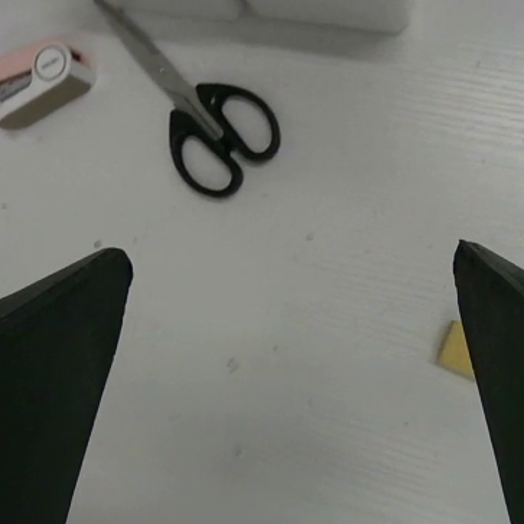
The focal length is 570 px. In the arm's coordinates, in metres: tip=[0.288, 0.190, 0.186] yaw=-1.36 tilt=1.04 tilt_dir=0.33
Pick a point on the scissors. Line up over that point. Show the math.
Scissors: pixel (197, 117)
Going straight down, the gripper lands at: (363, 265)
Gap right in the image ≈ -0.094 m
Gap up in the image ≈ 0.086 m
Image right, in the arm's axes = (cos(yaw), sin(yaw)) = (cos(-1.36), sin(-1.36)) = (0.209, -0.978)
Image up, in the arm's axes = (-sin(yaw), cos(yaw)) = (0.978, 0.209)
Move = gap right × image right + gap up × image up = -0.094 × (0.209, -0.978) + 0.086 × (0.978, 0.209) = (0.064, 0.110) m
Goal = tip + move = (0.288, 0.190) + (0.064, 0.110) = (0.352, 0.300) m
Distance to move = √(0.064² + 0.110²) = 0.127 m
Lined up already (within 0.02 m)? 0.127 ≥ 0.02, so no
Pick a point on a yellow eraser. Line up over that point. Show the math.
Yellow eraser: pixel (453, 355)
Going straight down, the gripper lands at: (363, 265)
Gap right in the image ≈ 0.045 m
Gap up in the image ≈ -0.047 m
Image right, in the arm's axes = (cos(yaw), sin(yaw)) = (cos(-1.36), sin(-1.36)) = (0.209, -0.978)
Image up, in the arm's axes = (-sin(yaw), cos(yaw)) = (0.978, 0.209)
Move = gap right × image right + gap up × image up = 0.045 × (0.209, -0.978) + (-0.047) × (0.978, 0.209) = (-0.037, -0.054) m
Goal = tip + move = (0.288, 0.190) + (-0.037, -0.054) = (0.251, 0.136) m
Distance to move = √((-0.037)² + (-0.054)²) = 0.065 m
Lined up already (within 0.02 m)? 0.065 ≥ 0.02, so no
